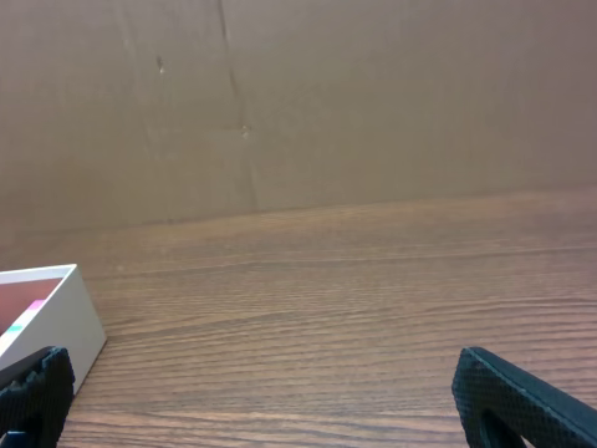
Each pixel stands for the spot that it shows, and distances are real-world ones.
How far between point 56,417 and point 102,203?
2.063ft

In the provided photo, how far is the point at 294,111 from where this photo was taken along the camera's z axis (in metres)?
0.570

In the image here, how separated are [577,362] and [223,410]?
272 mm

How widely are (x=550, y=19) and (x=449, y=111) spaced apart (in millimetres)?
146

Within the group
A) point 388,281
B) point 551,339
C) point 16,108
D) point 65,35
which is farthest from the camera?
point 16,108

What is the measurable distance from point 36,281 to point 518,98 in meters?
0.611

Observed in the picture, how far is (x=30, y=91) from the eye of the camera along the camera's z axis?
0.563 meters

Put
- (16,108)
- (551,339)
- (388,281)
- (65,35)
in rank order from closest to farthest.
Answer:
1. (551,339)
2. (388,281)
3. (65,35)
4. (16,108)

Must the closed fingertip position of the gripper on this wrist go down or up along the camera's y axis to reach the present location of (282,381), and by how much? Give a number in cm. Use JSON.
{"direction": "down", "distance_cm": 9.5}

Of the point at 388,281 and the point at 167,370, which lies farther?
the point at 388,281

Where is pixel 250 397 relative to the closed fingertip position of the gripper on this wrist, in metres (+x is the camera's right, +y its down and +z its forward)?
(-0.029, 0.104, 0.226)

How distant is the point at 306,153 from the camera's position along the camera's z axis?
597mm

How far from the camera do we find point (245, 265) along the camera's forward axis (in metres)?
0.504

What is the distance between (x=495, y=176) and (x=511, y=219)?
0.096m

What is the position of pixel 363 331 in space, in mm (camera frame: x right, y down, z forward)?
(59, 98, 378)

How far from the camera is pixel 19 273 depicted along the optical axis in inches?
14.21

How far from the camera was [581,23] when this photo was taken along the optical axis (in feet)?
1.692

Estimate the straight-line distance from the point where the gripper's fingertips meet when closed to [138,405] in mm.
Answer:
281

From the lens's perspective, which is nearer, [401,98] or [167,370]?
[167,370]

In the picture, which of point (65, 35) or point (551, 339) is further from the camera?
point (65, 35)

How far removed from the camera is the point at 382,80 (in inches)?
21.62

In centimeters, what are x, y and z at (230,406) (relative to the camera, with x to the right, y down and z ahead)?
(-5.4, 14.4, 31.4)

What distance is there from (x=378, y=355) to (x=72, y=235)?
1.793 feet

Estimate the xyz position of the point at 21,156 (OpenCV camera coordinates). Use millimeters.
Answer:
(-450, -111, 610)

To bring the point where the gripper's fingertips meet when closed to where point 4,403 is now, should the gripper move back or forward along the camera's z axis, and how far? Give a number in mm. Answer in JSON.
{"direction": "back", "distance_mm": 28}

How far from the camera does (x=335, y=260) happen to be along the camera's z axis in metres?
0.492

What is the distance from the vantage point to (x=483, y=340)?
1.161ft
